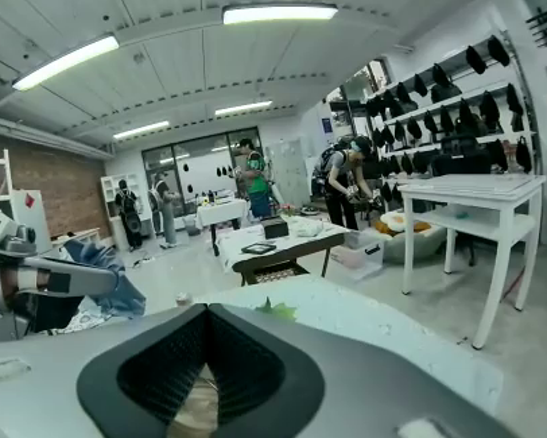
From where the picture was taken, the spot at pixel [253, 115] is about 14.5 ft away.
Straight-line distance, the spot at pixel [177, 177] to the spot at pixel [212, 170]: 2.6 ft.
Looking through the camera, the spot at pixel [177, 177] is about 13.2 ft away.
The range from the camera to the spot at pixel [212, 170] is 13.9 ft.
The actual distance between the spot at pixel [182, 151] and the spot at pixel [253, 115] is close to 6.1 ft.
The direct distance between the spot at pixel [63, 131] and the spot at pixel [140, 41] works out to 10.1 ft.
